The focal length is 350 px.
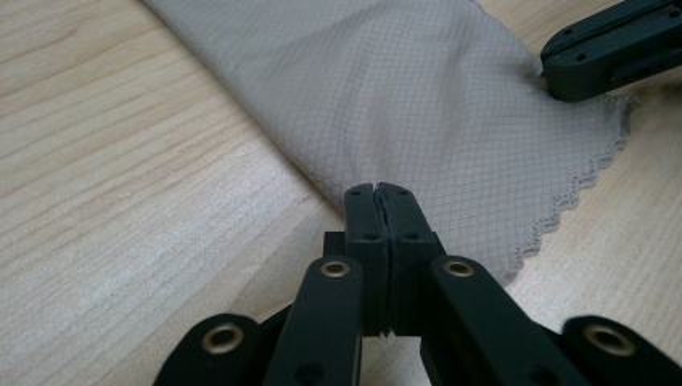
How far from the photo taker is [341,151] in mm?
108

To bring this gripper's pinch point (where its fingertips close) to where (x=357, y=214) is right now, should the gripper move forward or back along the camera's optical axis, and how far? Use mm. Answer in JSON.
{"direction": "back", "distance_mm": 31}

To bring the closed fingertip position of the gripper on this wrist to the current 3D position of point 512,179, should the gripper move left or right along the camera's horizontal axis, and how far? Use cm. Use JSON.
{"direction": "right", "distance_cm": 4.5}

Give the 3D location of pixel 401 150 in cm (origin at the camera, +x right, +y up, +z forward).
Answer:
(2.0, 1.4, 11.2)

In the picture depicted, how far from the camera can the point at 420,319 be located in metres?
0.07

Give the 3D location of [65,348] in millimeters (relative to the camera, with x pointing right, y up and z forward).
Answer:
(-71, -40, 89)

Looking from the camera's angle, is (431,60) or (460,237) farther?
(431,60)

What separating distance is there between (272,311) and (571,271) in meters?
0.10

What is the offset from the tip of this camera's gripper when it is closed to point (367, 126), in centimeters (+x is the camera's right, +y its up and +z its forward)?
(-0.1, 3.0, 1.0)

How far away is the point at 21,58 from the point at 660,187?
0.803 feet

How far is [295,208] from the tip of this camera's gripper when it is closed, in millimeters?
25

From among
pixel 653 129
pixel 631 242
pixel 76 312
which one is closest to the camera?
pixel 76 312

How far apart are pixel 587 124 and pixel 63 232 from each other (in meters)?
0.19

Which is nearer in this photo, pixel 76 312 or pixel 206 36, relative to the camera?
pixel 76 312

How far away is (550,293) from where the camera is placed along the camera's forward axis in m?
0.11

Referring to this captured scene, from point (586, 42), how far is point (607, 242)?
0.07 metres

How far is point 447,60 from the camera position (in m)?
0.14

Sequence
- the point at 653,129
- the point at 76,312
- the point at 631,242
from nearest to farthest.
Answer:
the point at 76,312
the point at 631,242
the point at 653,129

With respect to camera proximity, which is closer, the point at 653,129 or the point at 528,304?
the point at 528,304

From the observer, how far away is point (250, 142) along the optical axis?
0.12 m

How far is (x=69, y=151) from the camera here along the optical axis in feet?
0.37

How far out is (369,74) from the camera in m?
0.14

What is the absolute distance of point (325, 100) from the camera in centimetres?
12.4

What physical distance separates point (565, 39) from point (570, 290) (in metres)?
0.09

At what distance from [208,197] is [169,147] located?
2.4 cm

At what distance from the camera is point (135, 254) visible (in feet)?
0.33

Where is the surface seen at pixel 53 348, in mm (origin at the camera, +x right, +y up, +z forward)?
(-73, -40, 89)
